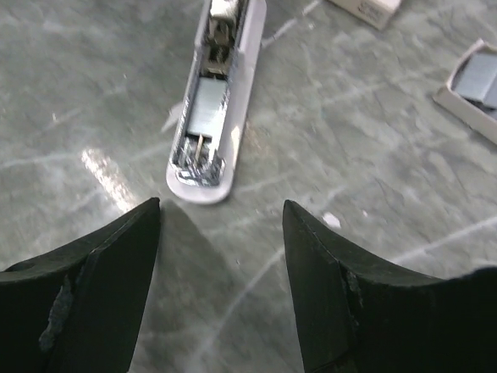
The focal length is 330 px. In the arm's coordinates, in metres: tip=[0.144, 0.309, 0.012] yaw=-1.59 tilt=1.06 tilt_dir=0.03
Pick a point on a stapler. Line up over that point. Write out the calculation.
Stapler: at (204, 153)
Spot straight below the gripper: (221, 209)
Error right in the image ≈ -0.004 m
Error up in the image ≈ 0.021 m
Image right, in the arm's axes = (cos(yaw), sin(yaw)) = (cos(-1.59), sin(-1.59)) = (-0.019, -1.000)
Image up, in the arm's axes = (-sin(yaw), cos(yaw)) = (1.000, -0.019)
Move = error right × image right + error up × image up = -0.004 × (-0.019, -1.000) + 0.021 × (1.000, -0.019) = (0.021, 0.004) m
Goal = tip + move = (0.144, 0.309) + (0.021, 0.004) = (0.165, 0.313) m
Distance to move = √(0.021² + 0.004²) = 0.021 m
Lined up before the move (within 0.02 m)? 0.021 ≥ 0.02, so no
